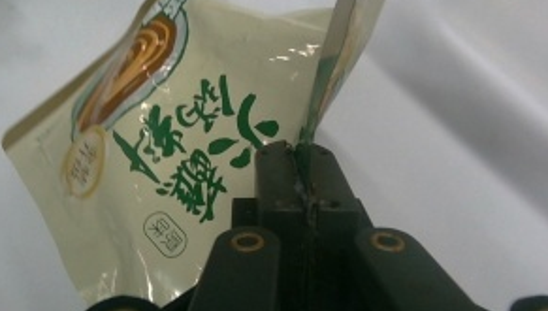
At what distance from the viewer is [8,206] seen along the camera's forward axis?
173 mm

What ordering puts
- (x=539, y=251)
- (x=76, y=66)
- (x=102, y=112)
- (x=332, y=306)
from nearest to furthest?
(x=332, y=306)
(x=539, y=251)
(x=102, y=112)
(x=76, y=66)

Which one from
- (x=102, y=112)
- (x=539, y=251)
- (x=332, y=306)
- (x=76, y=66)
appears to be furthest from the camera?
(x=76, y=66)

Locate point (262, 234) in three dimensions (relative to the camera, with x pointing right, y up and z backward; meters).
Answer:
(-0.002, -0.015, -0.076)

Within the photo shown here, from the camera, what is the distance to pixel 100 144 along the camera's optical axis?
17.1cm

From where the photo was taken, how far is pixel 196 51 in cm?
17.8

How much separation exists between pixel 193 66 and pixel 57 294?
10.8cm

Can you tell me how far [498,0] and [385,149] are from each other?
9.7cm

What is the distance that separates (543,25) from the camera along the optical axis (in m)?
0.190

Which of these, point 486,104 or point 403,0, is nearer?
point 486,104

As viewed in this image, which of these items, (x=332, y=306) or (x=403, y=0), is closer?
(x=332, y=306)

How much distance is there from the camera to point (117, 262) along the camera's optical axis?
158mm

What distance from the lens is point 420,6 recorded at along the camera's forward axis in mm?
202

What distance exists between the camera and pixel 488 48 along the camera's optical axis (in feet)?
0.621

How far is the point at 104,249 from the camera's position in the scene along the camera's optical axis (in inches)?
6.33

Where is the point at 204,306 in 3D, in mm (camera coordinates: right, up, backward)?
(-10, -21, -58)

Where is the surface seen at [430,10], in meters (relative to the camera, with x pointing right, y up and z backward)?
(0.075, 0.070, -0.200)

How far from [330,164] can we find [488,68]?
0.120 m

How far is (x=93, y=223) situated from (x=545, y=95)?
0.645 ft

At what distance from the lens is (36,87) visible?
197mm

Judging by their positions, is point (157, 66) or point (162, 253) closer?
point (162, 253)

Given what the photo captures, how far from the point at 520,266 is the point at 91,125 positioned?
0.587 ft

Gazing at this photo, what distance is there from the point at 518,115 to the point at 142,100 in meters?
0.159
